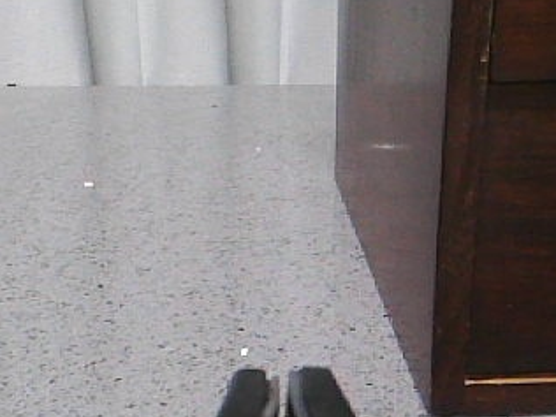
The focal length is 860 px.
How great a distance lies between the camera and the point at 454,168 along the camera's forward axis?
0.862 feet

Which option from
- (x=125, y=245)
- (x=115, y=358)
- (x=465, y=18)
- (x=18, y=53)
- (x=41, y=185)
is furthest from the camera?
(x=18, y=53)

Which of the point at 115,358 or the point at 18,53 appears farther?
the point at 18,53

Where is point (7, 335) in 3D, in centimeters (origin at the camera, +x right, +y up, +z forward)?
(-10.9, -5.1, 35.3)

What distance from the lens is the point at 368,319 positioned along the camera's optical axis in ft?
1.190

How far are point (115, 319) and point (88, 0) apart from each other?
442 mm

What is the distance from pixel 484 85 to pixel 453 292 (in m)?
0.068

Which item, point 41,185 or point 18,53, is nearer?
point 41,185

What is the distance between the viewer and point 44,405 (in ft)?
1.006

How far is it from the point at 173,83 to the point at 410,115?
477mm

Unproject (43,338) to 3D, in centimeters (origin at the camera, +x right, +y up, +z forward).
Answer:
(-9.4, -5.2, 34.9)

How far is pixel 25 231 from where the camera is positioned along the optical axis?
1.488 feet

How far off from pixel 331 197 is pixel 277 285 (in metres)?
0.116

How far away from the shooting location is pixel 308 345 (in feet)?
1.126

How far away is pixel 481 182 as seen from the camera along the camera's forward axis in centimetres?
26.6

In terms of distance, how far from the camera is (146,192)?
20.04 inches

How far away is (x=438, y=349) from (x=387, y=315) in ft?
0.261

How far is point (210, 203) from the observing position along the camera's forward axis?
0.490 meters

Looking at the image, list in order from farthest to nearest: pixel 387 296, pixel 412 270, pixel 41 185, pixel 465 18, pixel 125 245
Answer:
pixel 41 185, pixel 125 245, pixel 387 296, pixel 412 270, pixel 465 18

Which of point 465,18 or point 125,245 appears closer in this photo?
point 465,18

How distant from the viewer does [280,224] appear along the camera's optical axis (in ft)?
1.516

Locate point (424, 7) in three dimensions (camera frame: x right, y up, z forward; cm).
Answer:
(4.7, 6.5, 27.8)

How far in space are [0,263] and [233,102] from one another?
322 mm
